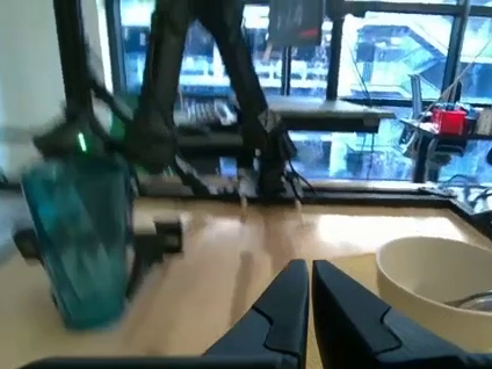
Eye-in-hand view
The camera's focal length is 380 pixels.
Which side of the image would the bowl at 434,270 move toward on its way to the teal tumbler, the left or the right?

Left

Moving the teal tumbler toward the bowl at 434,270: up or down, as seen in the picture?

Down

